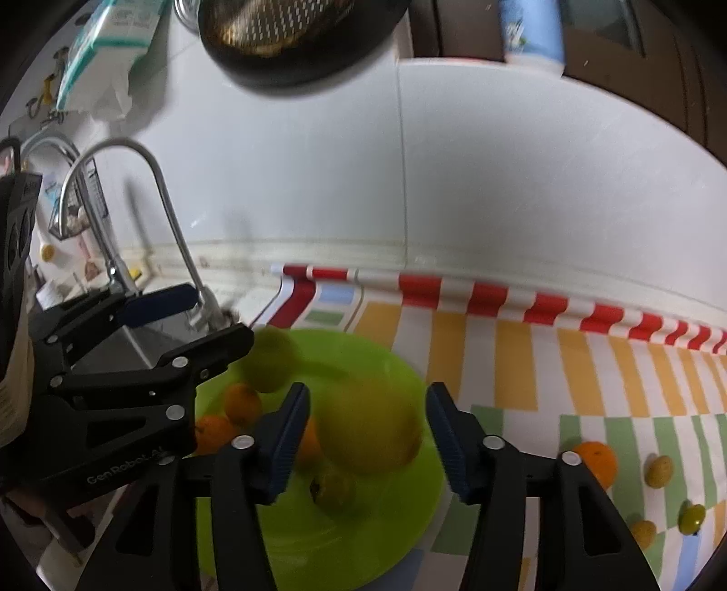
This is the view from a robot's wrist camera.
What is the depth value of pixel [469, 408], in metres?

About 0.196 metres from the camera.

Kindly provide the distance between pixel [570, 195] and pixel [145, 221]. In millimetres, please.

Roughly 639 millimetres in a straight line.

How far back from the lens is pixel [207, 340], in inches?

Roughly 4.4 inches from the viewpoint.

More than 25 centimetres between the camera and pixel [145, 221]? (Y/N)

Y

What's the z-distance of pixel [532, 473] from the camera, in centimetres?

It's about 6.1 centimetres away.

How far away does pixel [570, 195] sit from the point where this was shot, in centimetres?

It's 18.9 centimetres away.

